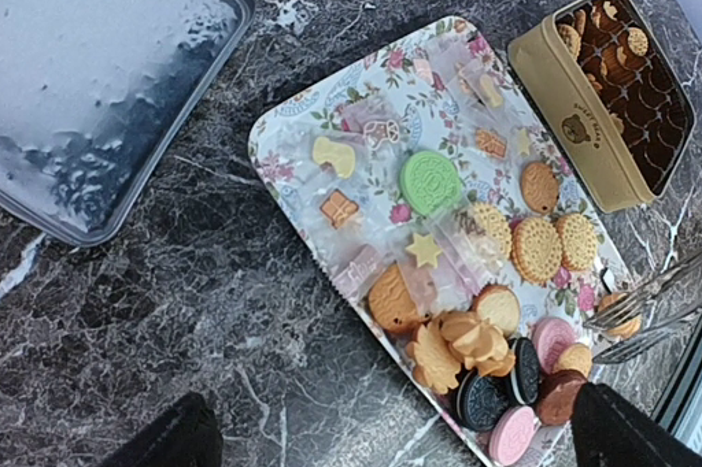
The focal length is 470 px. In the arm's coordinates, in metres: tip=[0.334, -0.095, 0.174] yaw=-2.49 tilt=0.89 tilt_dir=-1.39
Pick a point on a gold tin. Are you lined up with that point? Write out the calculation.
Gold tin: pixel (625, 167)
Spot straight below the gripper: (247, 365)
Offset right in the image ≈ 0.277 m
Offset up in the image ≈ 0.137 m
Image right, in the arm's axes = (cos(yaw), sin(yaw)) = (cos(-2.49), sin(-2.49)) = (-0.795, -0.606)
Image up, in the arm's axes = (-sin(yaw), cos(yaw)) = (0.606, -0.795)
Move = offset right × image right + offset up × image up = 0.277 × (-0.795, -0.606) + 0.137 × (0.606, -0.795) = (-0.137, -0.277) m
Goal = tip + move = (0.334, -0.095) + (-0.137, -0.277) = (0.197, -0.372) m
Length of the move = √((-0.137)² + (-0.277)²) = 0.309 m
Lined up (within 0.02 m)? 0.309 ≥ 0.02, so no
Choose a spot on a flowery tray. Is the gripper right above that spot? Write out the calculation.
Flowery tray: pixel (401, 76)
Spot straight below the gripper: (247, 365)
Offset right in the image ≈ 0.091 m
Offset up in the image ≈ 0.190 m
Image right, in the arm's axes = (cos(yaw), sin(yaw)) = (cos(-2.49), sin(-2.49)) = (-0.795, -0.606)
Image up, in the arm's axes = (-sin(yaw), cos(yaw)) = (0.606, -0.795)
Move = offset right × image right + offset up × image up = 0.091 × (-0.795, -0.606) + 0.190 × (0.606, -0.795) = (0.043, -0.206) m
Goal = tip + move = (0.334, -0.095) + (0.043, -0.206) = (0.377, -0.301) m
Length of the move = √(0.043² + (-0.206)²) = 0.210 m
Lined up (within 0.02 m)? 0.210 ≥ 0.02, so no
